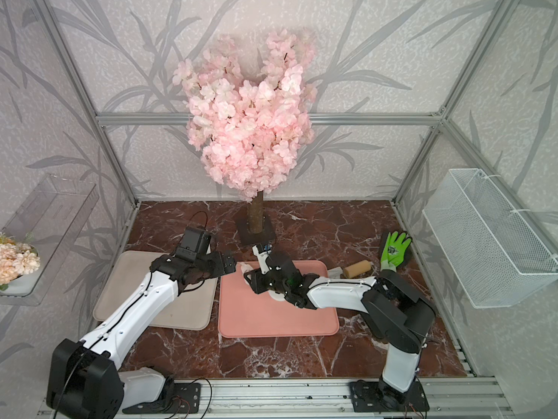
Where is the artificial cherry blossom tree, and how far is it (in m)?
(251, 151), 0.679 m
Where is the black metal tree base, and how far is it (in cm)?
(266, 235), 111.0 cm
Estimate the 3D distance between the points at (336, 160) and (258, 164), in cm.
49.9
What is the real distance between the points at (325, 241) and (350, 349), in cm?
40.4
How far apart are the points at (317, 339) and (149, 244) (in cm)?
69.8
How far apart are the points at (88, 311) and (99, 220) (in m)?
0.322
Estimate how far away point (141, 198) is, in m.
1.261
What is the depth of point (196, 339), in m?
0.857
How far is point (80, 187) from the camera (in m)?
0.894
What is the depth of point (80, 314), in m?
0.911
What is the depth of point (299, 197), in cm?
126.6
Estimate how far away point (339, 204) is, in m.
1.221
